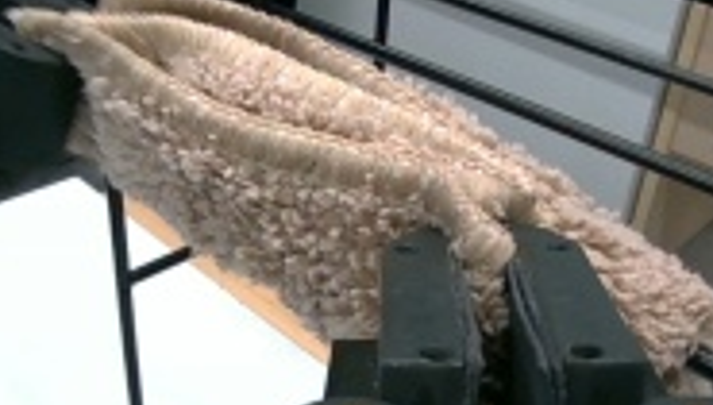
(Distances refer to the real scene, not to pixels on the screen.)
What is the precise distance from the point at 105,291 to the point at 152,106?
1.393ft

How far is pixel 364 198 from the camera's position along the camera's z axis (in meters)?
0.121

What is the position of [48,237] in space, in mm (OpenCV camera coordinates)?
(-212, 25, 591)

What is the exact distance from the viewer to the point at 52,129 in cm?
15.4

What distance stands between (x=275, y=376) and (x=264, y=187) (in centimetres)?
37.0

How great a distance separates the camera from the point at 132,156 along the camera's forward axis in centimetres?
15.2

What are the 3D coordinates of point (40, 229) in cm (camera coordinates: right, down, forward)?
(-22.0, 2.0, 59.7)

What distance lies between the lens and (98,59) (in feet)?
0.495

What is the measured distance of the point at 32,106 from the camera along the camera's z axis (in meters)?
0.152

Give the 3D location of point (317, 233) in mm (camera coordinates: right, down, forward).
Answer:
(-5, 5, 123)

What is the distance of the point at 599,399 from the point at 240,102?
0.309 feet

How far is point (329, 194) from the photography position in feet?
0.406

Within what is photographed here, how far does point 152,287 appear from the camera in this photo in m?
0.551

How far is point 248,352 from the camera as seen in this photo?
0.501 meters

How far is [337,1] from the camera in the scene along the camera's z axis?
1.834 metres
